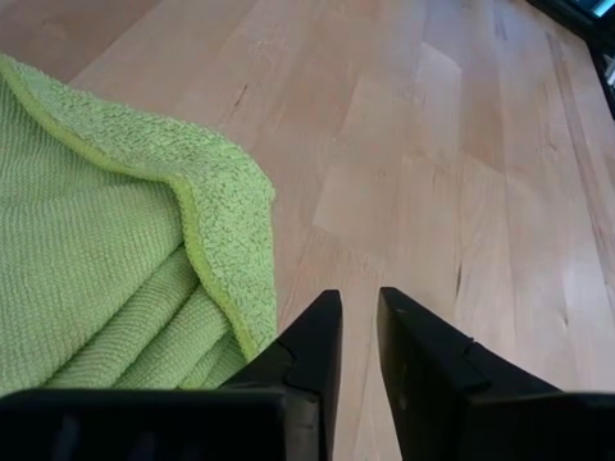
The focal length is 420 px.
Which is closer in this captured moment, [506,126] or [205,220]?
[205,220]

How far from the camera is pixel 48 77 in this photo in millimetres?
190

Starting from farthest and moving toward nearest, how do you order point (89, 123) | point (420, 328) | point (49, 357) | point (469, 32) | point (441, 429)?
point (469, 32)
point (89, 123)
point (49, 357)
point (420, 328)
point (441, 429)

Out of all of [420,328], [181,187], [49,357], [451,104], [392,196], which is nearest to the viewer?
[420,328]

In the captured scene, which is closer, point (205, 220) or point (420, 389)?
point (420, 389)

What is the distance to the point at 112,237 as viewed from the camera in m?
0.141

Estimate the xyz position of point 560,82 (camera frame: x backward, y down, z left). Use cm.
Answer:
(-49.8, -18.0, -30.8)

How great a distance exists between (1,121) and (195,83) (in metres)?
0.100

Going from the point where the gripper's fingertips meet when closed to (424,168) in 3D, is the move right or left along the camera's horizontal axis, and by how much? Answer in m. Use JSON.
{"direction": "right", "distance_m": 0.070}

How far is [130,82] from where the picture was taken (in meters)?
0.218

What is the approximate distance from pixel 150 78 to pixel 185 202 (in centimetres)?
11.0

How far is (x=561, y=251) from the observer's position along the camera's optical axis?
31.0cm

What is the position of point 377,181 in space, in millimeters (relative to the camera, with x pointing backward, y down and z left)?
(-262, -31, -44)

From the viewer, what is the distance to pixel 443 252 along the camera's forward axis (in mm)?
253

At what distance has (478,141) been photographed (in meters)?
0.339

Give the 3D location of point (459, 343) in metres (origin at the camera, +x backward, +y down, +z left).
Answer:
(-0.073, 0.020, -0.027)

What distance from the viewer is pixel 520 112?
405 millimetres

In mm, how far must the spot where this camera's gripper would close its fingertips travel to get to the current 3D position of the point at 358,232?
125

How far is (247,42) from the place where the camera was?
277 mm

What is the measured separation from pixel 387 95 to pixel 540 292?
0.585 ft

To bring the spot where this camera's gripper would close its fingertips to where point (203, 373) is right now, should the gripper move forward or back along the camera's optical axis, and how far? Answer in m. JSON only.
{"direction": "forward", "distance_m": 0.037}

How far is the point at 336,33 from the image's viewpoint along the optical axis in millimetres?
330

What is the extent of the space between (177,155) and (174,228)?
0.037 meters

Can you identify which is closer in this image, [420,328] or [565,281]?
[420,328]

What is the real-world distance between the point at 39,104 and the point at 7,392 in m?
0.118

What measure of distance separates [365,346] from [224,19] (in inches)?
9.02

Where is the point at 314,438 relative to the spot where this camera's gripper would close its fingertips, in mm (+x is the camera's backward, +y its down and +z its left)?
(57, 6, 11)
